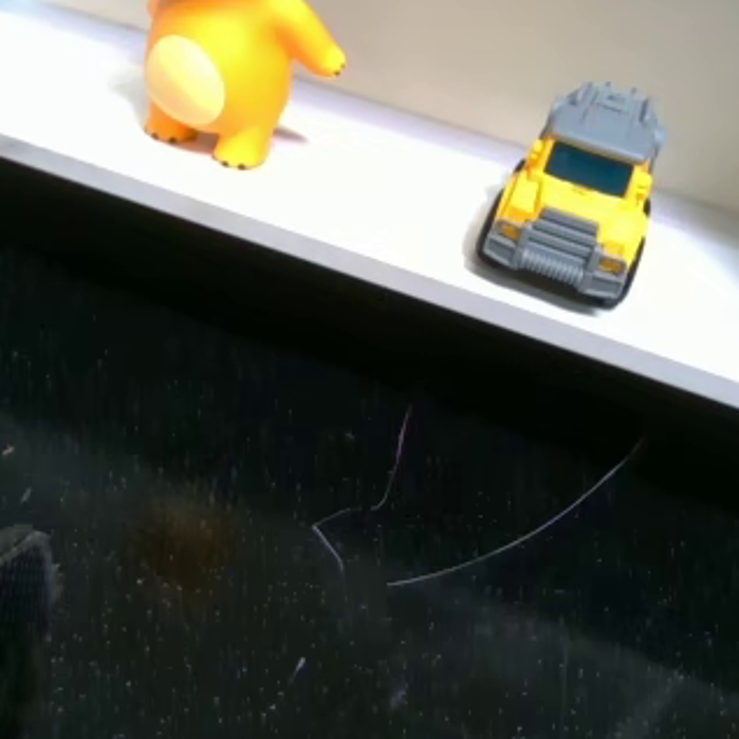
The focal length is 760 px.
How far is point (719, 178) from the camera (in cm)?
42.3
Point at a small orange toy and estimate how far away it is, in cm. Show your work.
Pixel: (238, 26)
Edge pixels: (148, 51), (341, 51)
Size in pixels = 341 - 148 = 193 px
Real size ≈ 8.3 cm
Depth = focal length · real size / size in pixels = 760 · 8.3 / 193 = 32.7 cm
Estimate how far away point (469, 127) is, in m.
0.457
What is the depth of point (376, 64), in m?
0.456
